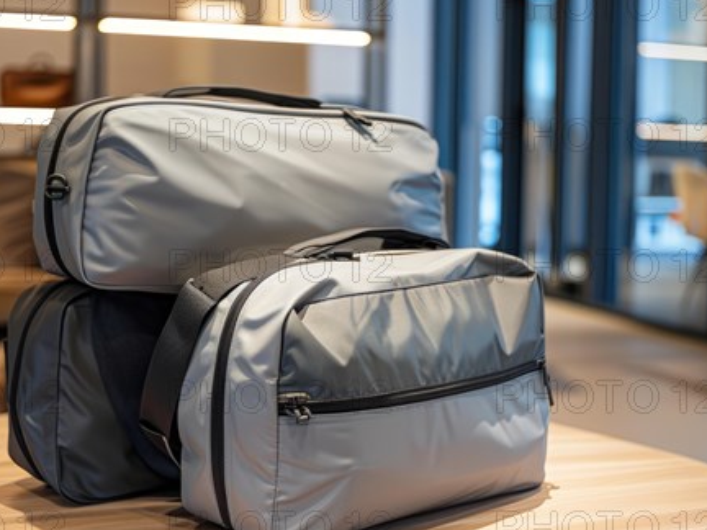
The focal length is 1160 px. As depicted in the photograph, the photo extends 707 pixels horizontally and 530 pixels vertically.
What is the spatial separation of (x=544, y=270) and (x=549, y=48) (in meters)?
1.26

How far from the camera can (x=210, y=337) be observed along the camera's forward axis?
1.22m

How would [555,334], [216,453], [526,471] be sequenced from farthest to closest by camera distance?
[555,334]
[526,471]
[216,453]

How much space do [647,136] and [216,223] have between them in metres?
4.60

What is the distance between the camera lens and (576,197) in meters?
6.36

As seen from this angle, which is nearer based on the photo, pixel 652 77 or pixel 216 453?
pixel 216 453

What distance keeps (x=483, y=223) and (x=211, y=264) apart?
20.1ft

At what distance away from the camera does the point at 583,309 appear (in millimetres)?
6197

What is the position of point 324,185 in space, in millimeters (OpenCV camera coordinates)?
(-35, -97, 1429)

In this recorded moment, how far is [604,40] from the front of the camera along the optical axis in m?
5.98

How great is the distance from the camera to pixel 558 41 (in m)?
6.41

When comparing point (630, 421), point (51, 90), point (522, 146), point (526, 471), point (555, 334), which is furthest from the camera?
point (522, 146)

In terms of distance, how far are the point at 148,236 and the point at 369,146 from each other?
0.35 meters

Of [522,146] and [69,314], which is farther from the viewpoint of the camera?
[522,146]

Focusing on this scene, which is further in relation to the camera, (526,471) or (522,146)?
(522,146)

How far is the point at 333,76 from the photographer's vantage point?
5.34m

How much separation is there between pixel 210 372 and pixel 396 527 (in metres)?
0.28

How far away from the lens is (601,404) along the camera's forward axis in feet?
11.5

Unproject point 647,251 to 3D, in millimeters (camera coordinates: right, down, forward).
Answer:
(1421, -67, 5661)

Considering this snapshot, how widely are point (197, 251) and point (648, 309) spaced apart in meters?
4.59

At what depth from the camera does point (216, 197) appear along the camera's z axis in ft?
4.39

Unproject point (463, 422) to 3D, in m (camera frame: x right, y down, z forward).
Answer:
(0.12, 0.18, 1.30)

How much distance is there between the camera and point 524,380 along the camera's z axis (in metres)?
1.41
